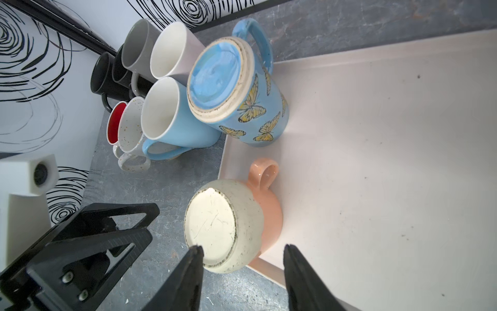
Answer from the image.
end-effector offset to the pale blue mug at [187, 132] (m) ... 0.073 left, 0.006 up, 0.163 forward
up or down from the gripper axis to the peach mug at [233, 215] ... down
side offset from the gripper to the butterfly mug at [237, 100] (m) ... 0.003 left
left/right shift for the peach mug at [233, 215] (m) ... 0.007 left
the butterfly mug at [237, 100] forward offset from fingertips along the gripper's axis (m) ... 0.096
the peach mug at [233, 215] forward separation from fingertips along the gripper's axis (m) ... 0.055
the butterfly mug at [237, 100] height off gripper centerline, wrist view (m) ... 0.058 up
